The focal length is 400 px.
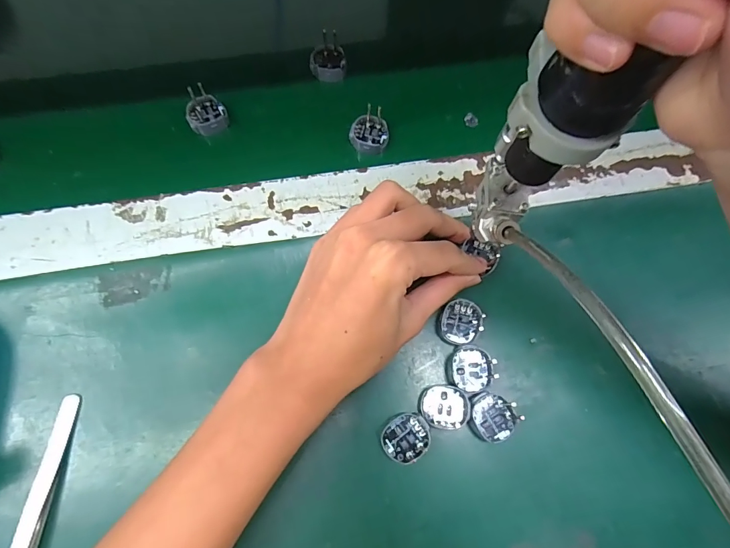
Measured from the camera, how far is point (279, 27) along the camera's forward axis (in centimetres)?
104.1

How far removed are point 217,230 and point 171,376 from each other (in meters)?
0.099

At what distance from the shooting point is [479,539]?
8.88 inches

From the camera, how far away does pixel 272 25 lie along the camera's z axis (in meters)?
1.034

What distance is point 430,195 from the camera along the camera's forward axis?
11.25 inches

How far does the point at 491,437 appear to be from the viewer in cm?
23.3

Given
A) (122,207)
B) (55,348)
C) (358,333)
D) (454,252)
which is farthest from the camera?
(122,207)

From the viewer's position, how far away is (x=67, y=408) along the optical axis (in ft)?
0.783

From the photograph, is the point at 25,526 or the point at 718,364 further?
the point at 718,364

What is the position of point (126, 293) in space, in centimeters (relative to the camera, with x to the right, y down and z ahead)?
(-15.2, 1.2, 25.4)

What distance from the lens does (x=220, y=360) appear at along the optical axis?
25.3 centimetres

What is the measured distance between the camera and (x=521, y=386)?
0.249 m

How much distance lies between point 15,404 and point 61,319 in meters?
0.056

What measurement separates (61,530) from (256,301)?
0.165 meters

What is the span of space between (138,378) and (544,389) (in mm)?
249

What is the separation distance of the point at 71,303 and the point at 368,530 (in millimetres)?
228

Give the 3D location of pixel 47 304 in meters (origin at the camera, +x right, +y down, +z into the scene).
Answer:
(-0.201, 0.019, 0.254)

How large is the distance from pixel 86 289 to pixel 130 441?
9.9 centimetres

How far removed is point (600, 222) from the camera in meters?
0.277

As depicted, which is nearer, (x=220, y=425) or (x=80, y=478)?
(x=220, y=425)

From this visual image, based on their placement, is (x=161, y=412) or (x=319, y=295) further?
(x=161, y=412)

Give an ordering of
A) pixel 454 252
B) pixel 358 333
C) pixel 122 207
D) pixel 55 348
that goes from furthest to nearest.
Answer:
pixel 122 207
pixel 55 348
pixel 454 252
pixel 358 333

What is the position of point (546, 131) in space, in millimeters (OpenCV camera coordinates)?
(64, -50, 140)
